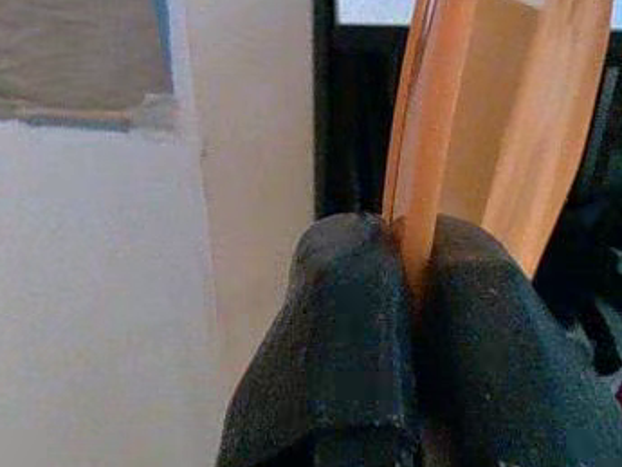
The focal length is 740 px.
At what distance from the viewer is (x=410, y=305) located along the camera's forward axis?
8.0cm

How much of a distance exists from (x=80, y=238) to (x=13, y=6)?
0.698 ft

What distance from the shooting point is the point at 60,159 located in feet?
1.977

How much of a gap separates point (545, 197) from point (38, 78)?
47.1cm

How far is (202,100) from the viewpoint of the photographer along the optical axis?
0.555m

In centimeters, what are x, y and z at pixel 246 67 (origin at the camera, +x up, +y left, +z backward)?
(12.2, 4.8, -53.8)

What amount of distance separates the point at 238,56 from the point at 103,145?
0.140 m

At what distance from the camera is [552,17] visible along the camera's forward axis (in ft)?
0.505

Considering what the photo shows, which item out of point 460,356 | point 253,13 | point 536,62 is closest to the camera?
point 460,356

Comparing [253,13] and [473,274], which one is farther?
[253,13]

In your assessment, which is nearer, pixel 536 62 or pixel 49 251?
pixel 536 62

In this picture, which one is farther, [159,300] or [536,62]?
[159,300]

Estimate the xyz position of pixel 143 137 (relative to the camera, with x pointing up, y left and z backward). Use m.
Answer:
(0.076, 0.132, -0.585)

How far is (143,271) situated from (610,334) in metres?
0.545

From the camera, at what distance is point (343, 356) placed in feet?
0.215

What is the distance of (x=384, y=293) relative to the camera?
0.073 m

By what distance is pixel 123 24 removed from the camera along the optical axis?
521 mm

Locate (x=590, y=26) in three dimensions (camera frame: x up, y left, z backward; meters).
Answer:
(0.049, -0.066, -0.168)

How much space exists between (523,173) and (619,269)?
0.862 metres

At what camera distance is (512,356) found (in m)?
0.065

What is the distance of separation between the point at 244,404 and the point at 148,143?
54.1 centimetres

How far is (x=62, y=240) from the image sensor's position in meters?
0.653

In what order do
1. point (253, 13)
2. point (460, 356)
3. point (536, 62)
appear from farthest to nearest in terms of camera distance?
point (253, 13), point (536, 62), point (460, 356)
